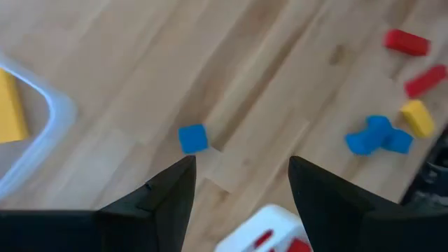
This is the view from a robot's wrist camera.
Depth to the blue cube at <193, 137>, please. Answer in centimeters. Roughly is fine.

28

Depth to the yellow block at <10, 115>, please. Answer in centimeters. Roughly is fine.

24

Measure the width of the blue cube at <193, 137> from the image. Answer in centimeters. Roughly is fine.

3

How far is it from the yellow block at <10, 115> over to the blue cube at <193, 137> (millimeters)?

195

